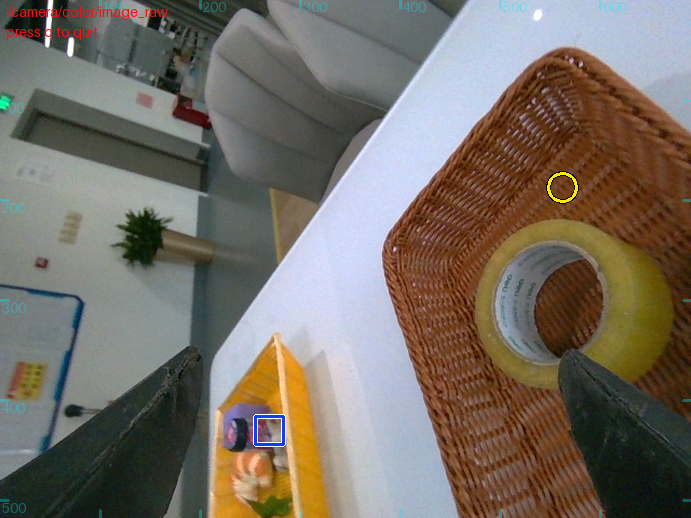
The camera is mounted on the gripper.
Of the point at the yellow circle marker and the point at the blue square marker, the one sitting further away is the point at the blue square marker.
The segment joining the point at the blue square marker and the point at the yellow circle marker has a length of 52.3cm.
